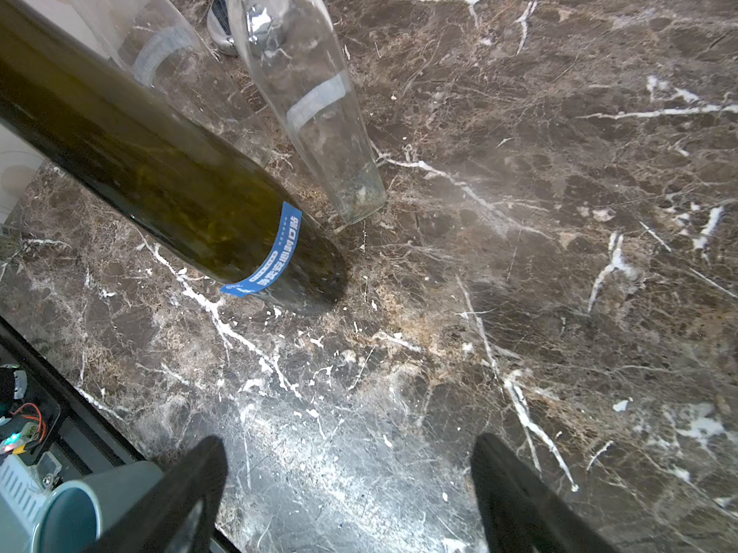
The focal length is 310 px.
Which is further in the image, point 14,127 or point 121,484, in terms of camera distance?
point 121,484

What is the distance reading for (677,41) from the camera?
12.35 inches

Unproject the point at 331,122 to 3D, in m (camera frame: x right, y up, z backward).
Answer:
(-0.026, 0.098, -0.210)

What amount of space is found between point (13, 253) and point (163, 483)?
642 mm

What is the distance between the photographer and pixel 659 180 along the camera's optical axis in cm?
28.4

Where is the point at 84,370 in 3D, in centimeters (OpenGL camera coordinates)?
(-35.9, -11.0, -36.5)

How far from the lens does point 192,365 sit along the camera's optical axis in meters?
0.333

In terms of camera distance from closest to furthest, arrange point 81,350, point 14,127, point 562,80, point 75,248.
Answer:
1. point 14,127
2. point 562,80
3. point 81,350
4. point 75,248

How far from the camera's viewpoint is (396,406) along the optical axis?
28.0 cm

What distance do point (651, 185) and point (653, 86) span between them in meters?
0.098

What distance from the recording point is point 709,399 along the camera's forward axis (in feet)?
0.782

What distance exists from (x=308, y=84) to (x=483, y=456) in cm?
19.1

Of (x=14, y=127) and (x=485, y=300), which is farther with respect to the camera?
(x=485, y=300)

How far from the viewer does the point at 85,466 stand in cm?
32.8

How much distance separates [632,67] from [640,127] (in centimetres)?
6.5

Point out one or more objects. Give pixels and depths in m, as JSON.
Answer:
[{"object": "green bottle", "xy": [136, 157], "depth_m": 0.127}]

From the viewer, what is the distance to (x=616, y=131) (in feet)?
0.994

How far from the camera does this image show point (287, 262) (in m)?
0.200
